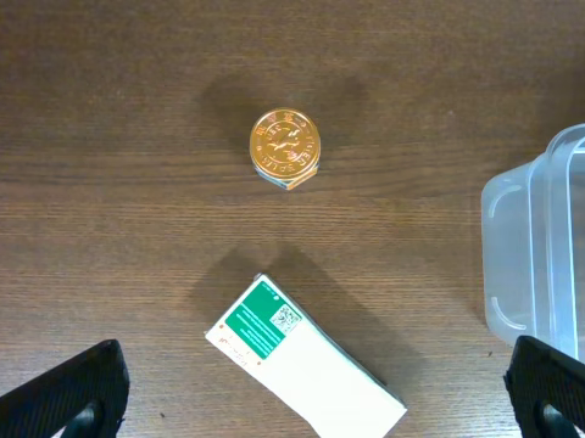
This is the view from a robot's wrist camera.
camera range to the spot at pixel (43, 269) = 0.27 meters
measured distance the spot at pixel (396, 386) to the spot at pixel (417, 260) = 0.09 meters
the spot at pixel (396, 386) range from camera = 0.26 meters
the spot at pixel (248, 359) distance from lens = 0.23 meters
